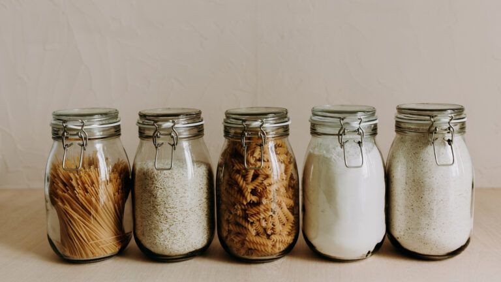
est. length of the jar filled with white powder seen at column 343, row 183 ... 0.207 metres
est. length of the fusilli pasta in jar seen at column 257, row 185 ... 0.203 metres
the glass jar seen at column 430, row 181 width estimate ... 0.113 metres
est. length of the glass jar seen at column 430, row 181 ... 0.205 metres
